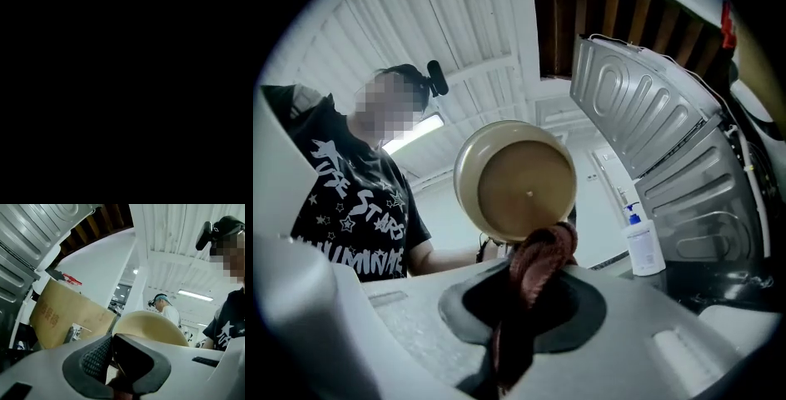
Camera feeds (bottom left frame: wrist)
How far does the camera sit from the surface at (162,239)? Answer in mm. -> Its depth is about 1484 millimeters.
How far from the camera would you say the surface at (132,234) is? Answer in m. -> The depth is 1.478 meters.
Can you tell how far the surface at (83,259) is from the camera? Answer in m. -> Estimated at 1.531 meters.
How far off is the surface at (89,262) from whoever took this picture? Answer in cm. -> I'd estimate 144.7 centimeters.
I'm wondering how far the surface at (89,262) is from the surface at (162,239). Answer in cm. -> It comes to 159.8 centimeters.
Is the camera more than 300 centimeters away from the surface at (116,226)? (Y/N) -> N
